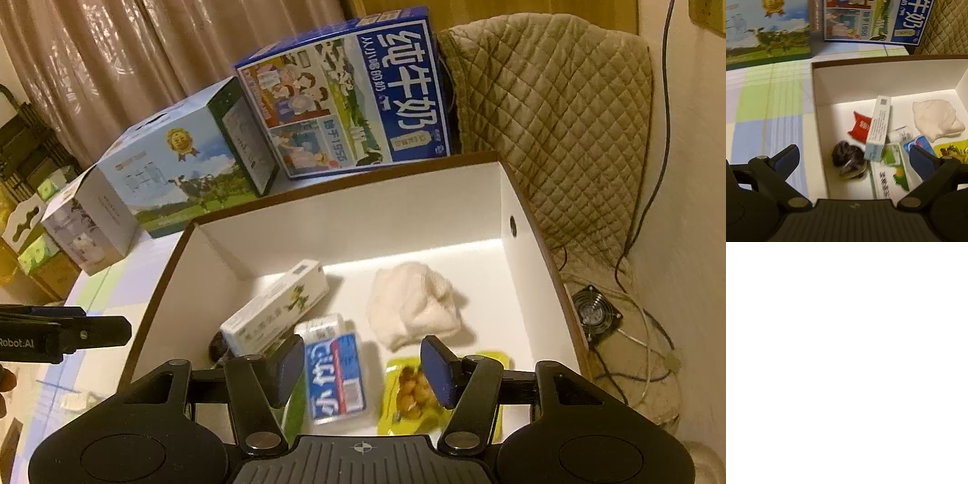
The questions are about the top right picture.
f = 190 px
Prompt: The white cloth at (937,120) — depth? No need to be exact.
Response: 34cm

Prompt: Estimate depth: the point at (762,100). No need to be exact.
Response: 38cm

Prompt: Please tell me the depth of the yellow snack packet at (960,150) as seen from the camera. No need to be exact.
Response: 33cm

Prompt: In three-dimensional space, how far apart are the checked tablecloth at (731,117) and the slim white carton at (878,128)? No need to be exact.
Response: 30cm

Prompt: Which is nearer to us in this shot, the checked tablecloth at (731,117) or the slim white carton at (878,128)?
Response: the slim white carton

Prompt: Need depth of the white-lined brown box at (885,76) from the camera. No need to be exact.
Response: 34cm

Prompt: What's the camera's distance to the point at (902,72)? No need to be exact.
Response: 34cm

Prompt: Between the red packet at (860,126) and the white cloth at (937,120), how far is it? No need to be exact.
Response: 15cm

